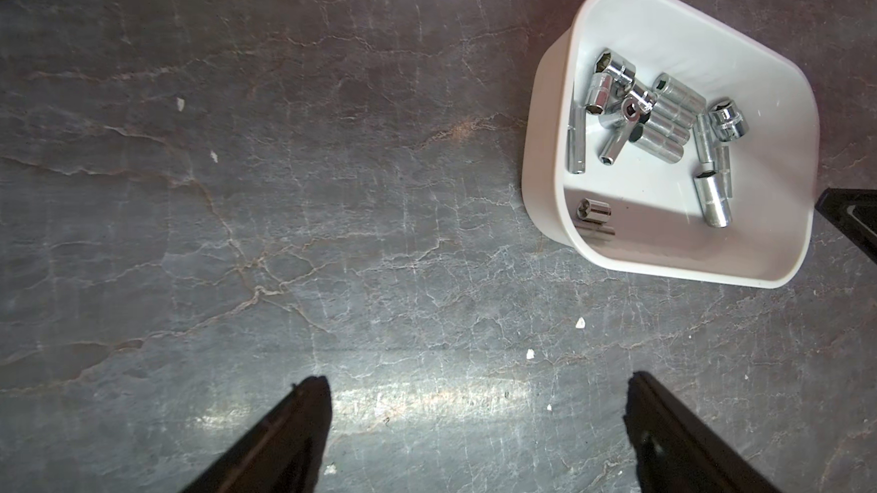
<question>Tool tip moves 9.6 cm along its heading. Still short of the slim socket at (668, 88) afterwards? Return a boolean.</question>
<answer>True</answer>
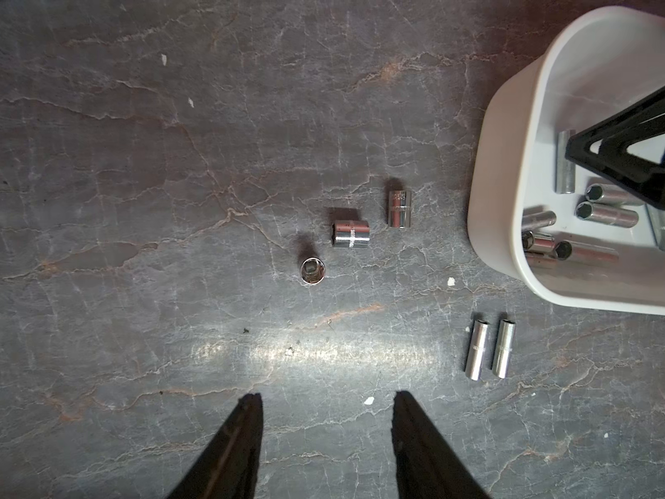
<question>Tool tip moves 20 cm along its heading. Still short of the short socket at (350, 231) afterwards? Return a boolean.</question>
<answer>False</answer>
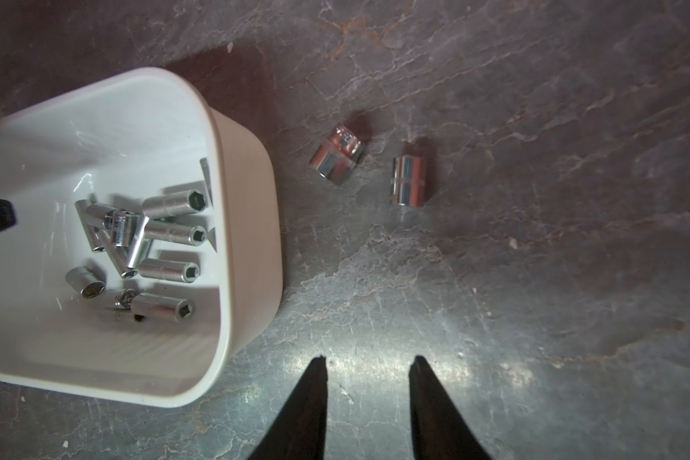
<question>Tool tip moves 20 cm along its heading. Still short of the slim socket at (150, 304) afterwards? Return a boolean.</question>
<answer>False</answer>
